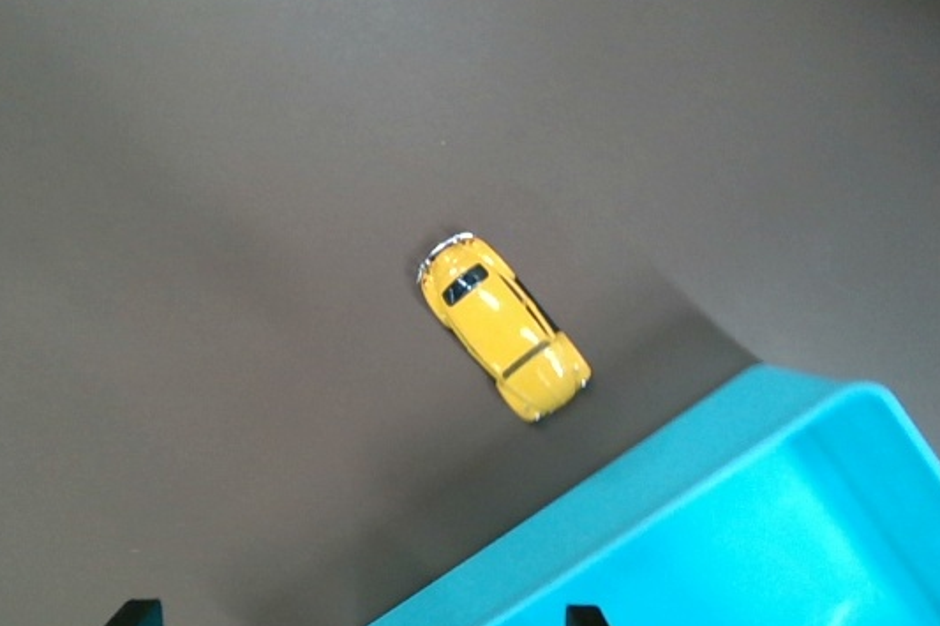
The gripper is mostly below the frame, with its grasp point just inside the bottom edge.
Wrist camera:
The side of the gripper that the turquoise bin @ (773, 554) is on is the right.
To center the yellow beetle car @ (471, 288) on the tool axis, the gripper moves 4.2 cm to the right and 8.0 cm up.
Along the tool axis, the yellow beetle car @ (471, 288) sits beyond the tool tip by 20.0 cm.
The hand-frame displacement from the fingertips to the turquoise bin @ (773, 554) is 22.2 cm to the right, 7.4 cm down and 22.2 cm forward.
